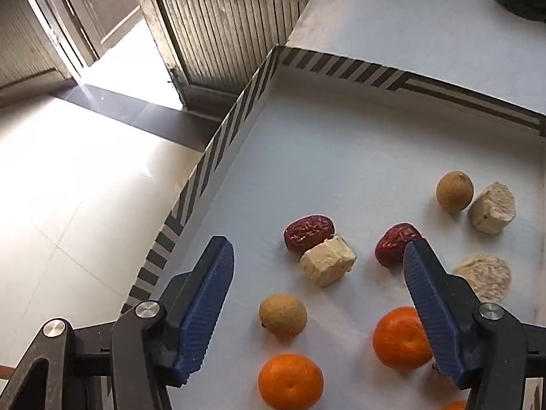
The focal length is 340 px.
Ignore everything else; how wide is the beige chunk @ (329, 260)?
approximately 2.6 cm

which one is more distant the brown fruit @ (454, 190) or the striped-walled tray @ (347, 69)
the striped-walled tray

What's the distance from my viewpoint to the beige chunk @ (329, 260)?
approximately 16.8 cm

